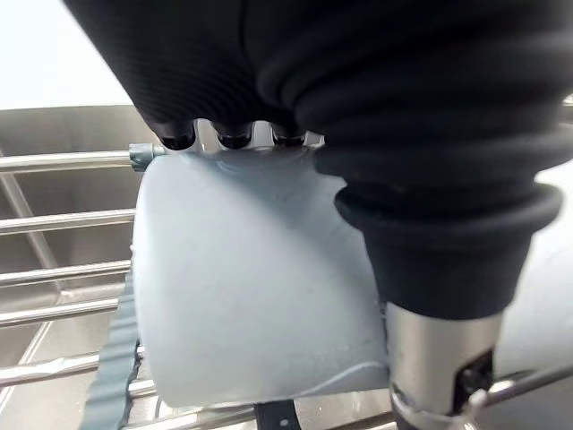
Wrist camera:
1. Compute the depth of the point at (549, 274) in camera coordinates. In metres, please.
0.085 m.
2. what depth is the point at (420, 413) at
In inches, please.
It's about 2.9 in away.
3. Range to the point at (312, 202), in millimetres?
It's roughly 91 mm from the lens.
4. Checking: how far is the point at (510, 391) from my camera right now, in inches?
It's 3.6 in away.
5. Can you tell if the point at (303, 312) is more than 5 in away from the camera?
no
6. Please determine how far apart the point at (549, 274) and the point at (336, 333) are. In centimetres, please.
About 7.0 cm apart.
